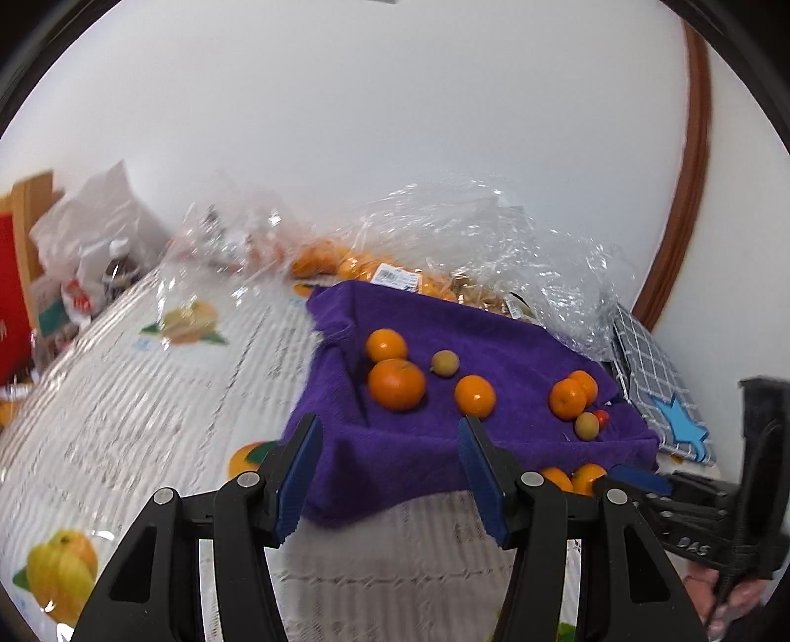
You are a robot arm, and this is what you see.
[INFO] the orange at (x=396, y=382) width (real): 4.1 centimeters
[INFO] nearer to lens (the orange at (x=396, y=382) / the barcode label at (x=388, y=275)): the orange
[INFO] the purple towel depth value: 15.2 centimeters
